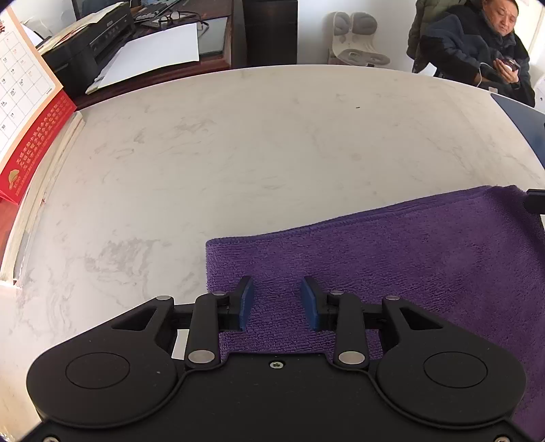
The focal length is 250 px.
quick check: pixel (266, 97) or pixel (213, 50) closer to cam? pixel (266, 97)
Is it the case that pixel (188, 137) is closer to the camera than pixel (190, 418)? no
From where this photo was taken, how far away is pixel (387, 232) (m)? about 0.186 m
Pick the nearer of pixel (318, 95) and pixel (416, 266). pixel (416, 266)
